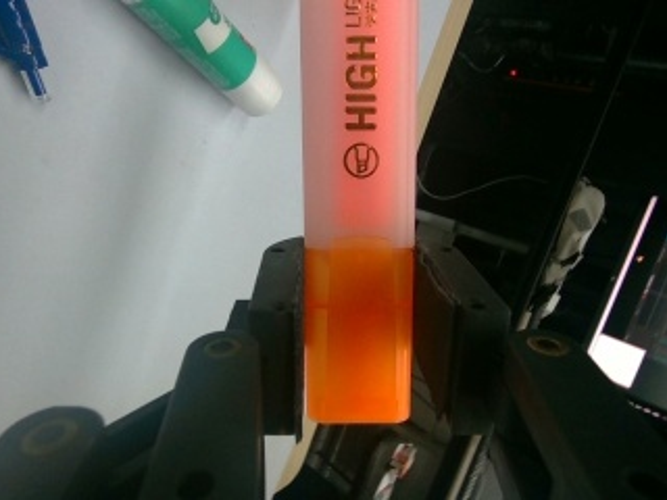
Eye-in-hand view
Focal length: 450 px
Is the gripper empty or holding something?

The gripper is holding a highlighter between its jaws.

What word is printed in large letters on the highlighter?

The word "HIGH" is printed on it in large, dark letters.

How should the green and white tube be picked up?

Gently, without squeezing it hard.

Now determine: the spot at pixel (36, 69) or the spot at pixel (315, 463), which is farther from the camera?

The spot at pixel (315, 463).

Which one is deeper in the image, the orange highlighter seen at (359, 209) or the spot at pixel (449, 142)?

The spot at pixel (449, 142).

Given the spot at pixel (155, 126) and the spot at pixel (613, 355), return the one farther from the camera.

The spot at pixel (613, 355).

